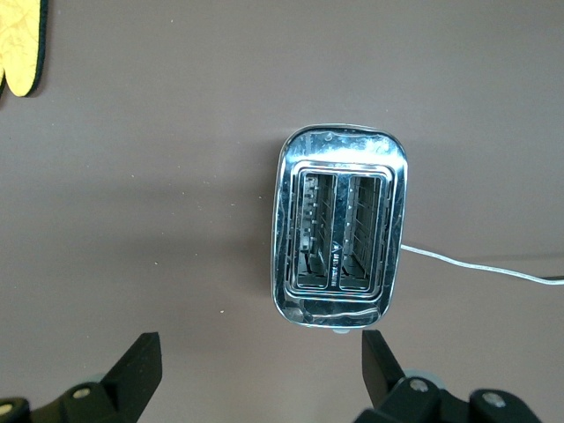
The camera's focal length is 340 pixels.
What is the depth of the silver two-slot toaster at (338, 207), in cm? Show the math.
Real size ≈ 24.9 cm
Edge pixels: (328, 327), (346, 125)
Size in pixels = sqrt((346 - 328)^2 + (327 - 125)^2) = 203 px
Depth = focal length * real size / size in pixels = 340 * 24.9 / 203 = 41.7 cm
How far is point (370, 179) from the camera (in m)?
0.453
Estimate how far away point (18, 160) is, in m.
0.573
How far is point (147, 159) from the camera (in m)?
0.572
